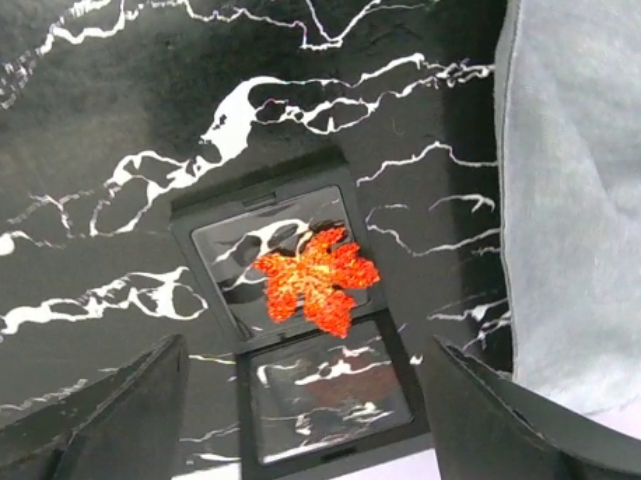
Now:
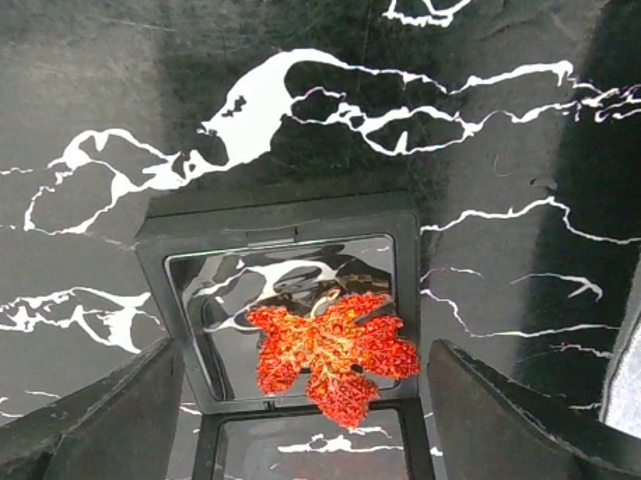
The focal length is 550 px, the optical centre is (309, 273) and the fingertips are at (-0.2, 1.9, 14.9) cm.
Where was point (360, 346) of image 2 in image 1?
[334, 268]
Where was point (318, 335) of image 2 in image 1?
[304, 267]
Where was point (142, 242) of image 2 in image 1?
[174, 223]
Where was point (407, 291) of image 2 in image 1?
[358, 225]
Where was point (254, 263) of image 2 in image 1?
[251, 228]
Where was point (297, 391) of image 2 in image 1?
[299, 318]
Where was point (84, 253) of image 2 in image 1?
[133, 246]
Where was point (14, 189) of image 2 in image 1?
[82, 207]
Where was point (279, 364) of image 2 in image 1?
[281, 294]
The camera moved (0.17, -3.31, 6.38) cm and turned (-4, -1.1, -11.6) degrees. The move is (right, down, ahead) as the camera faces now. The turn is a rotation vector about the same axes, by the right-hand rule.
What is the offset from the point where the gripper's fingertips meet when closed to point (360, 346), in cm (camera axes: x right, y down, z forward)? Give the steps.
In image 1: (334, 268)
Lens distortion: small
Without the rotation = (334, 268) rotated by (4, 1.1, 11.6) degrees = (349, 236)
Disparity in y = 236 − 346 = -110 px
Pixels from centre = 236 − 273 = -37 px
Depth = (focal length × move down − pixels from centre × move ahead) / disparity = (550 × (-3.31) − (-37) × 6.38) / (-110) = (-1820.5 − (-236.06)) / (-110) = -1584.44 / (-110) = 14.4 cm
Right of the camera = (x − centre x) × depth / focal length = (360 − 309) × 14.4 / 550 = 1.3 cm
Down from the camera = (y − centre y) × depth / focal length = (346 − 273) × 14.4 / 550 = 1.9 cm
Offset = (right, down, depth) − fingertips = (1.3, 1.9, 14.4) − (-0.2, 1.9, 14.9) = (1.5, 0.0, -0.5) cm
Between the fingers? yes
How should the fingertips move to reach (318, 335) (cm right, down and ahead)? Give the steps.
In image 1: (304, 267)
Lens distortion: small
Without the rotation = (304, 267) rotated by (4, 1.1, 11.6) degrees = (320, 229)
Disparity in y = 229 − 335 = -106 px
Pixels from centre = 229 − 273 = -44 px
Depth = (focal length × move down − pixels from centre × move ahead) / disparity = (550 × (-3.31) − (-44) × 6.38) / (-106) = (-1820.5 − (-280.72)) / (-106) = -1539.78 / (-106) = 14.5 cm
Right of the camera = (x − centre x) × depth / focal length = (318 − 309) × 14.5 / 550 = 0.2 cm
Down from the camera = (y − centre y) × depth / focal length = (335 − 273) × 14.5 / 550 = 1.6 cm
Offset = (right, down, depth) − fingertips = (0.2, 1.6, 14.5) − (-0.2, 1.9, 14.9) = (0.4, -0.3, -0.4) cm
Between the fingers? yes
